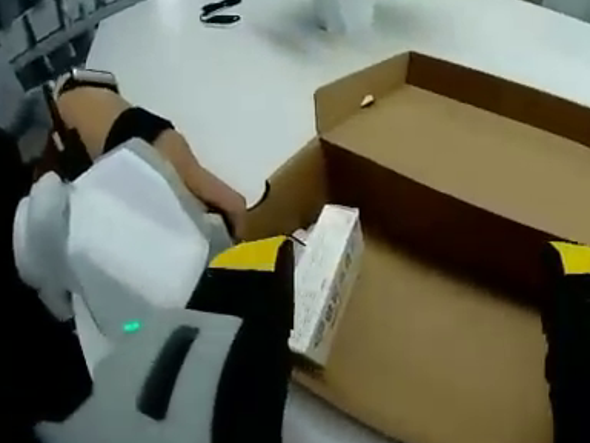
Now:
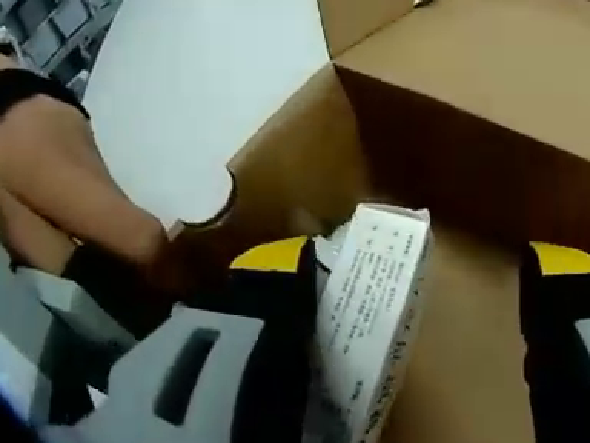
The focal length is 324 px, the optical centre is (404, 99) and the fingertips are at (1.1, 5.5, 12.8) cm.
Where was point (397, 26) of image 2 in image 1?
[353, 120]
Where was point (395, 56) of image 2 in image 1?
[355, 137]
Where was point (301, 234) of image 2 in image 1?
[283, 234]
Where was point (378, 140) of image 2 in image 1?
[338, 179]
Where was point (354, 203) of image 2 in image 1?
[322, 205]
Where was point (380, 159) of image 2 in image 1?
[338, 188]
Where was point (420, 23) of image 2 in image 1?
[366, 119]
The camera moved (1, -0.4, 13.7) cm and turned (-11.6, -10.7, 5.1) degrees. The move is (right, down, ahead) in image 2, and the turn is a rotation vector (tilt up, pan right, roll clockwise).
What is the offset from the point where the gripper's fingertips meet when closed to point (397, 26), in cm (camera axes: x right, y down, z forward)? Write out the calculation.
In image 1: (353, 120)
Lens distortion: small
Corrected for the turn = (353, 120) rotated by (11.6, 10.7, -5.1) degrees = (413, 56)
Shift in y = 56 − 26 = 30 px
Pixels from centre = 56 − 99 = -43 px
Depth = (focal length × move down − pixels from centre × move ahead) / shift = (324 × (-0.4) − (-43) × 13.7) / 30 = (-129.6 − (-589.1)) / 30 = 459.5 / 30 = 15.3 cm
Right of the camera = (x − centre x) × depth / focal length = (397 − 404) × 15.3 / 324 = -0.3 cm
Down from the camera = (y − centre y) × depth / focal length = (26 − 99) × 15.3 / 324 = -3.4 cm
Offset = (right, down, depth) − fingertips = (-0.3, -3.4, 15.3) − (1.1, 5.5, 12.8) = (-1.4, -8.9, 2.5) cm
Would the fingertips close on that exact spot? no
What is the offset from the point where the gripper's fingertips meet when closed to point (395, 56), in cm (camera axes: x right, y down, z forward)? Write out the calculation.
In image 1: (355, 137)
Lens distortion: too large to triangulate
Depth ≈ 13.5 cm
Right of the camera = (x − centre x) × depth / focal length = (395 − 404) × 13.5 / 324 = -0.4 cm
Down from the camera = (y − centre y) × depth / focal length = (56 − 99) × 13.5 / 324 = -1.8 cm
Offset = (right, down, depth) − fingertips = (-0.4, -1.8, 13.5) − (1.1, 5.5, 12.8) = (-1.5, -7.3, 0.7) cm
Would the fingertips close on that exact spot? no
